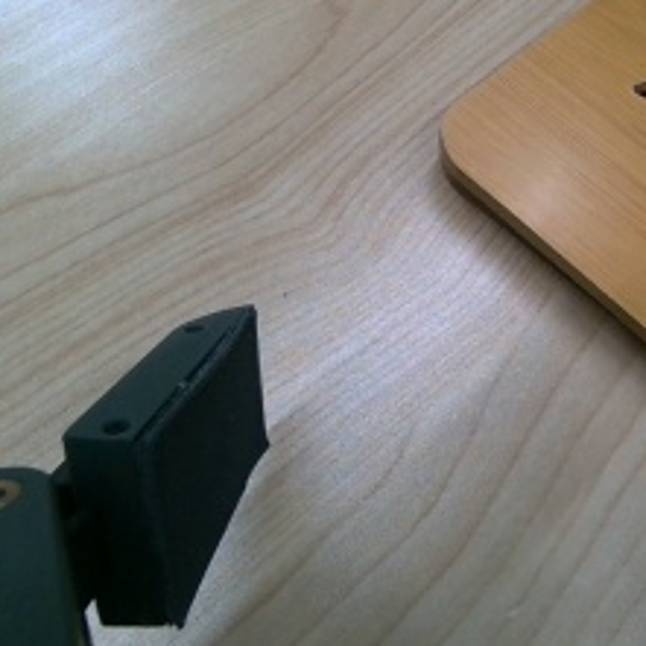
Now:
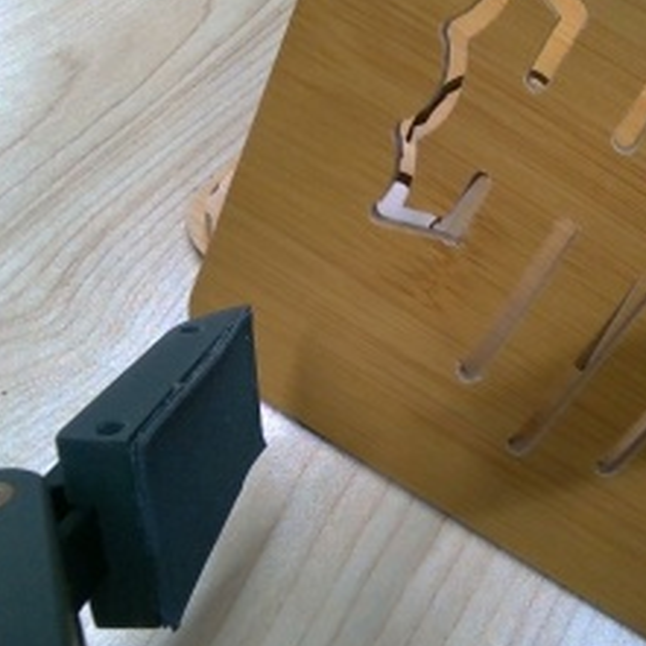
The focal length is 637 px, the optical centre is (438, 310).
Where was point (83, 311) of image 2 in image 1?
[350, 228]
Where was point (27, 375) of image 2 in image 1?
[304, 281]
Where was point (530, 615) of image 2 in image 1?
out of view
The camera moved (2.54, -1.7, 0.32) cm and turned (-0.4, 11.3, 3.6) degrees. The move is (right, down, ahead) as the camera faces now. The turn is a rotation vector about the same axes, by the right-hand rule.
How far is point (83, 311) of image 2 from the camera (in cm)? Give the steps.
Match in image 1: (350, 228)
Lens distortion: small
With the camera's turn undone = (350, 228) rotated by (0.4, -11.3, -3.6) degrees = (211, 229)
Parallax in x = 211 - 83 = 128 px
Pixels from centre = 211 - 438 = -227 px
Depth = (focal length * move right - pixels from centre * move ahead) / parallax = (637 * 2.54 - (-227) * 0.32) / 128 = (1617.98 - (-72.64)) / 128 = 1690.62 / 128 = 13.2 cm
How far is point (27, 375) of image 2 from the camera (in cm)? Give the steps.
Match in image 1: (304, 281)
Lens distortion: small
With the camera's turn undone = (304, 281) rotated by (0.4, -11.3, -3.6) degrees = (163, 288)
Parallax in x = 163 - 27 = 136 px
Pixels from centre = 163 - 438 = -275 px
Depth = (focal length * move right - pixels from centre * move ahead) / parallax = (637 * 2.54 - (-275) * 0.32) / 136 = (1617.98 - (-88)) / 136 = 1705.98 / 136 = 12.5 cm
